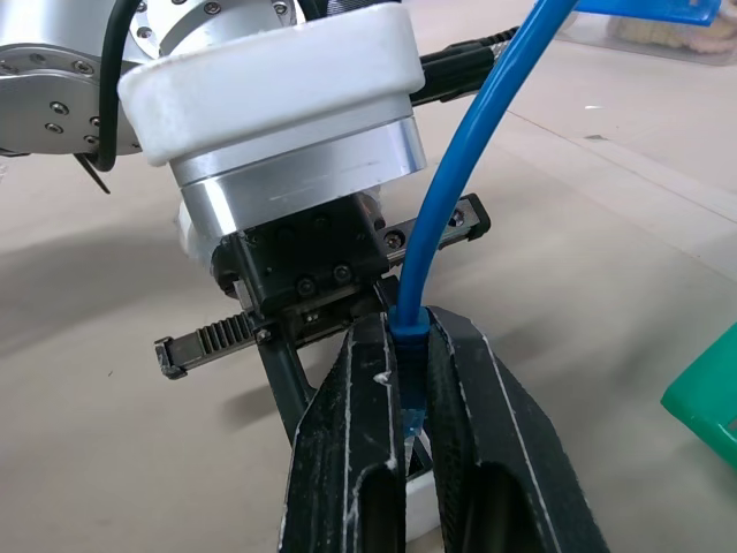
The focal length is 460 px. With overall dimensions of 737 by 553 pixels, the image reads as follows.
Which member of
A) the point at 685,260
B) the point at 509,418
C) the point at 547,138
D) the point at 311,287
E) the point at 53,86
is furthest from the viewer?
the point at 547,138

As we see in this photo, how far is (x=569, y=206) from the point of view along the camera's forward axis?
23.6cm

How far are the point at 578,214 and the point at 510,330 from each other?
9.0cm

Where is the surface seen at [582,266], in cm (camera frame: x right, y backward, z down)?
(9.8, -20.1, -0.5)

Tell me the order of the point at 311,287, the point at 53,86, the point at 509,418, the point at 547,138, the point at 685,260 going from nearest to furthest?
1. the point at 509,418
2. the point at 311,287
3. the point at 53,86
4. the point at 685,260
5. the point at 547,138

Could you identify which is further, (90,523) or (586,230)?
(586,230)

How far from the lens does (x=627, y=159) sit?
0.263 meters

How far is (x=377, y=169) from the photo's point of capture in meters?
0.079

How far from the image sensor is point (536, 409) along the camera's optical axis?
66 millimetres

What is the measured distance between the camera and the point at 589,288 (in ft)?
0.624

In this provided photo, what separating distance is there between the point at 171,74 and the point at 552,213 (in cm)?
20.9

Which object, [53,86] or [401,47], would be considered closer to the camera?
[401,47]

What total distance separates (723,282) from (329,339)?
0.536ft

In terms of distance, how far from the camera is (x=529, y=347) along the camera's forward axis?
0.560ft

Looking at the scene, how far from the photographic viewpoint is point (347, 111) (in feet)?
0.251

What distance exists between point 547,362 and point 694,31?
350 mm

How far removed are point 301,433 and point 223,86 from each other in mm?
54

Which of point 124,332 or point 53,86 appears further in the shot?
point 124,332

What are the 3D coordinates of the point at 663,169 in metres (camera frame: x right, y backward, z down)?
(0.168, -0.250, -0.060)

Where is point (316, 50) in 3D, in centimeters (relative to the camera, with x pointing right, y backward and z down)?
(-0.7, -7.2, -3.6)

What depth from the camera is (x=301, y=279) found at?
119 mm

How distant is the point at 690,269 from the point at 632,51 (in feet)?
0.920

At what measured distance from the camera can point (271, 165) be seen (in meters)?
0.076
